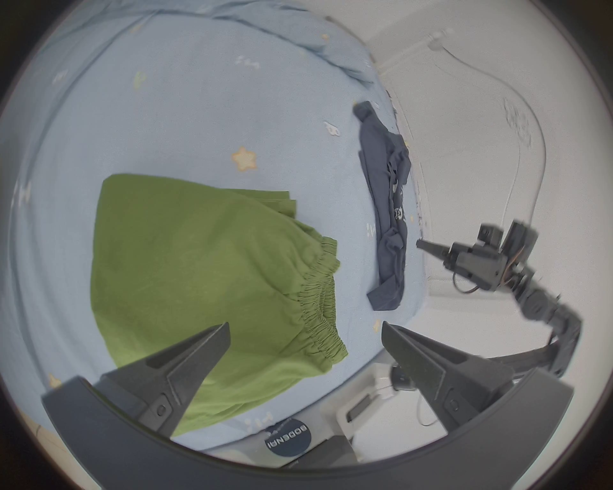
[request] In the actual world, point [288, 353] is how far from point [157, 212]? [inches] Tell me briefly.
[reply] Looks like 7.8 inches.
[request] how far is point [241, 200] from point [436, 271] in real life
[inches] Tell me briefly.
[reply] They're about 31.5 inches apart.
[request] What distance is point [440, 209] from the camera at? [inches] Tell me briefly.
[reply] 23.0 inches.
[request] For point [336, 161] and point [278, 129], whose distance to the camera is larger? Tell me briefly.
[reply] Point [336, 161] is further.
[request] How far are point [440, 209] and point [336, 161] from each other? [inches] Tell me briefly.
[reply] 22.6 inches or so.
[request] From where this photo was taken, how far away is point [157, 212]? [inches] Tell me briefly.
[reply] Depth: 4.7 inches.
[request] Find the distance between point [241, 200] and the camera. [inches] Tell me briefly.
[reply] Roughly 6.2 inches from the viewpoint.
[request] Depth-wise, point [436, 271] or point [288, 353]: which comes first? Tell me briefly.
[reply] Point [288, 353] is closest.
